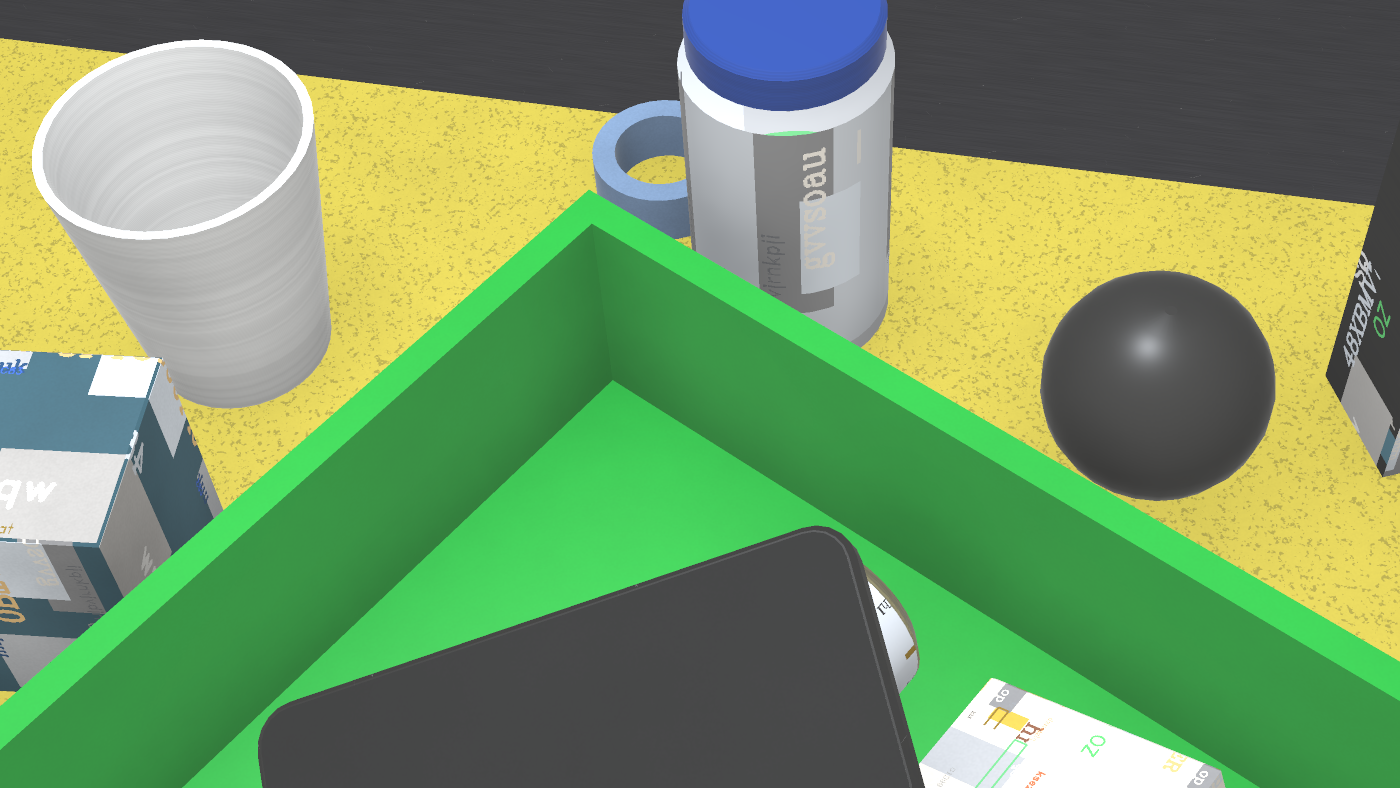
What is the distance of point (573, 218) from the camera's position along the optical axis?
605mm

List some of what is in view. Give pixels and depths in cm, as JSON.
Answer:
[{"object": "ball", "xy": [1158, 385], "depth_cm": 57.7}, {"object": "cup", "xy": [188, 169], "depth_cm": 66.3}]

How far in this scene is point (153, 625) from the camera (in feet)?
1.741

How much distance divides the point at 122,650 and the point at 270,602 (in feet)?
0.169

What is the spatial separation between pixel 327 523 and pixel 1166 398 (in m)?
0.232

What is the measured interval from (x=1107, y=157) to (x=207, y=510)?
4.192 ft

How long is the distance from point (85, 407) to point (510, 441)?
12.6 cm

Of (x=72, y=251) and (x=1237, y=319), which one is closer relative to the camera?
(x=1237, y=319)

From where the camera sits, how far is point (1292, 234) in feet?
2.255

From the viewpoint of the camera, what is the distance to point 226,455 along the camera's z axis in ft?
2.143

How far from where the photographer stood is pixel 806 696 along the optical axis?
46.9 cm

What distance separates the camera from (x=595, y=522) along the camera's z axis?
2.056ft

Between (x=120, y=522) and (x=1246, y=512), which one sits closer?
(x=120, y=522)

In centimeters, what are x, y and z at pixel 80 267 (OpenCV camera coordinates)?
(-20.8, -4.3, 70.6)

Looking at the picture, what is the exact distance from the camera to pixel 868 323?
0.654 meters

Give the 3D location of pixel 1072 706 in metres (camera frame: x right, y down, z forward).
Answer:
(0.103, 0.086, 0.580)

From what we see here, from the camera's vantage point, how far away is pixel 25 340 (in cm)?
68.7

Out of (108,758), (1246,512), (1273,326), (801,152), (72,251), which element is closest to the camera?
(108,758)
